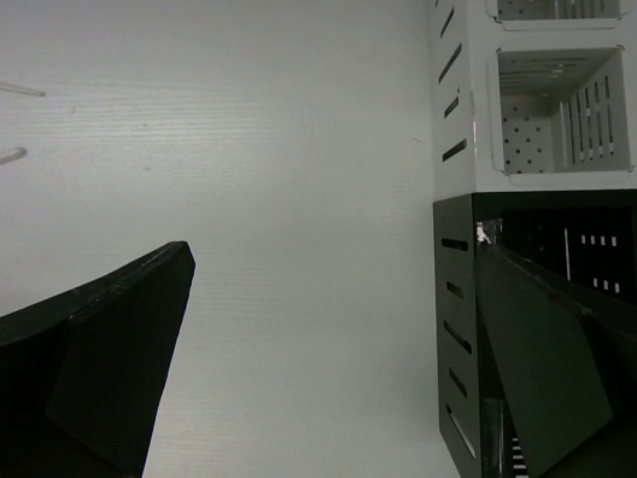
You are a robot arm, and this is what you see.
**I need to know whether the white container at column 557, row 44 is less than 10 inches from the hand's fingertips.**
yes

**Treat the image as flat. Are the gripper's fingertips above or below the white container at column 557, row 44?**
below

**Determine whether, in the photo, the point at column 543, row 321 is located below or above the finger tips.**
below

